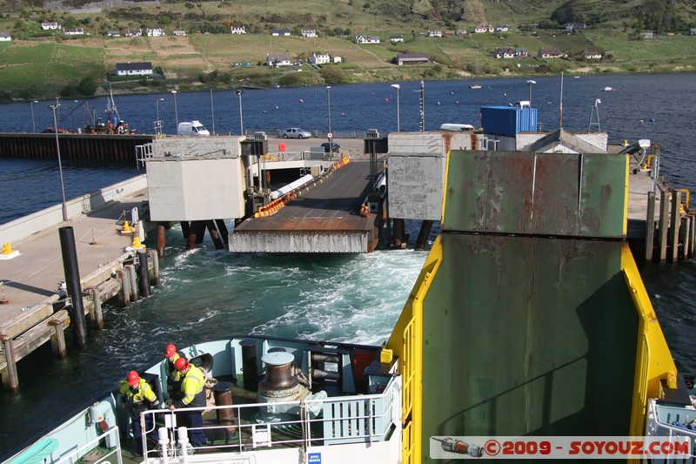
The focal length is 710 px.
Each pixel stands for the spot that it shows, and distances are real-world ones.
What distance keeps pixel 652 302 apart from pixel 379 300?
516 inches

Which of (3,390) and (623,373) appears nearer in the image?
(623,373)

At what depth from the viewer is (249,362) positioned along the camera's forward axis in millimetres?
15328

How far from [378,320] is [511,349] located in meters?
19.5

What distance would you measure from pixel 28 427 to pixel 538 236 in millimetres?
19864

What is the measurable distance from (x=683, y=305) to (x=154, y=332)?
24.6m

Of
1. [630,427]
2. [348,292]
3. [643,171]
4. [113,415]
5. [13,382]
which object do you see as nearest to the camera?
[630,427]

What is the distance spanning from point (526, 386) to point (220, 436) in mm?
5327

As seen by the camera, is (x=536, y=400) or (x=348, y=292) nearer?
(x=536, y=400)

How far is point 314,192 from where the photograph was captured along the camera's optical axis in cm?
4803

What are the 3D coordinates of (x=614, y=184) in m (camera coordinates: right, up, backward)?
(4.14, 0.73, -11.04)

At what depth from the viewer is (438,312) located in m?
11.8

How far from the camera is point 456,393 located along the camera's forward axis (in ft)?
38.8

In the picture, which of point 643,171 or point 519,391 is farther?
point 643,171

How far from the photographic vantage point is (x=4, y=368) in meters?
25.9

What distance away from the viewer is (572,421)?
1130 cm

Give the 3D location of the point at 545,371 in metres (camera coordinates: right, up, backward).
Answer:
(3.14, -2.22, -11.33)

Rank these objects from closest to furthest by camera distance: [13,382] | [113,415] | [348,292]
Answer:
[113,415]
[13,382]
[348,292]

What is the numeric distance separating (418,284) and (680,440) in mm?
4415

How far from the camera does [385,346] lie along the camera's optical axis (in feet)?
38.9

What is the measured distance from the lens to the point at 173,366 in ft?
43.5

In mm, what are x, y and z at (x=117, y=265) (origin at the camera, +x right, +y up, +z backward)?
(-11105, -1631, -34188)

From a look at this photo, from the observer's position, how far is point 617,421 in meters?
11.0
